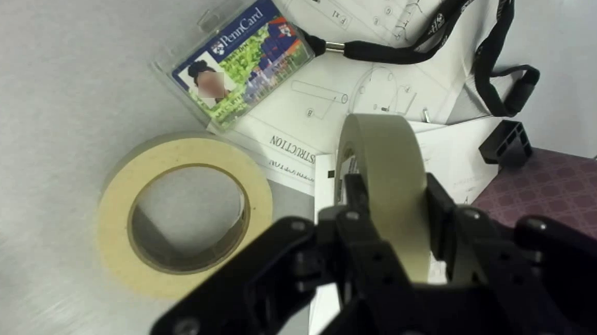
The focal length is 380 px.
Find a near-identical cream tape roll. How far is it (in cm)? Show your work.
Pixel: (148, 274)
Endpoints: (107, 266), (243, 153)
Span in the image = sqrt((243 - 107)**2 + (266 - 153)**2) = 177 px
Real span ~ 11.5 cm
Distance = focal length * real span / span in the image = 380 * 11.5 / 177 = 24.7 cm
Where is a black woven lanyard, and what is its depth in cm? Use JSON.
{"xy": [388, 52], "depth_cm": 32.0}
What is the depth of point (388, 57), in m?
0.320
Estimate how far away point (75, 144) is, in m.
0.245
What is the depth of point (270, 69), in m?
0.280
